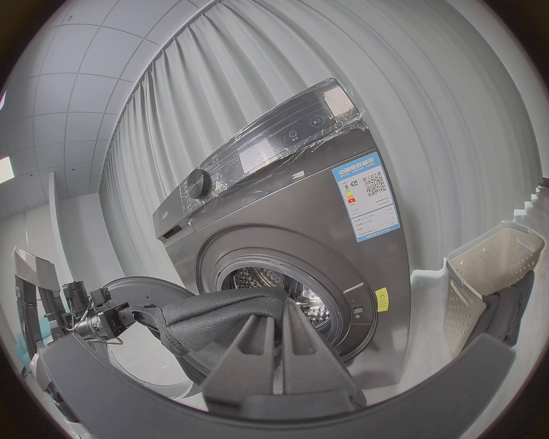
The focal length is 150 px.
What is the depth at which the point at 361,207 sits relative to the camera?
18.7 centimetres

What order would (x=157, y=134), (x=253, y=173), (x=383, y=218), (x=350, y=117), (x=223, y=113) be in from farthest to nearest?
(x=157, y=134) > (x=223, y=113) > (x=253, y=173) > (x=383, y=218) > (x=350, y=117)

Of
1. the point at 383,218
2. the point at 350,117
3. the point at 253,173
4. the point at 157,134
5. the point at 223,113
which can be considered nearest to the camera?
the point at 350,117

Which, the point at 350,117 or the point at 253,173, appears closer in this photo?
the point at 350,117

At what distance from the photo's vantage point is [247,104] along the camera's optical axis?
29.02 inches

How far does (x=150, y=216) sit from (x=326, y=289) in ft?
5.719

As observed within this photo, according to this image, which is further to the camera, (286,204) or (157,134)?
(157,134)

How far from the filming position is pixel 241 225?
0.273m

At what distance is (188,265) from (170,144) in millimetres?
1139

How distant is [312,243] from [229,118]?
902 mm

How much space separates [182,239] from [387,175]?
1.486ft

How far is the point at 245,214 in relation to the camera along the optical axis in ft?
0.846

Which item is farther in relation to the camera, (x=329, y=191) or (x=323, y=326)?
(x=323, y=326)

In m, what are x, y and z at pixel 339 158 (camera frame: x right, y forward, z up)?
(0.087, 0.182, 0.081)

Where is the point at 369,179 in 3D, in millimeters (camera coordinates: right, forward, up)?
(126, 174, 54)

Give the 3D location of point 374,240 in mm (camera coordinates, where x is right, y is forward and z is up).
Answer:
(145, 191, -31)

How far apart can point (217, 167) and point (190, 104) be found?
1.149 meters

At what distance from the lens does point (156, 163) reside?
1061 millimetres

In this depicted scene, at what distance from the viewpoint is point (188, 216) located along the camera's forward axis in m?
0.313

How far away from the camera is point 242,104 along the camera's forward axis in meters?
0.750

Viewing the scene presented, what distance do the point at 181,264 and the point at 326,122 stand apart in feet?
1.631

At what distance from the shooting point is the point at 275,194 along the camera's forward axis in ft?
0.748

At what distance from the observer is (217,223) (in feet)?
0.946
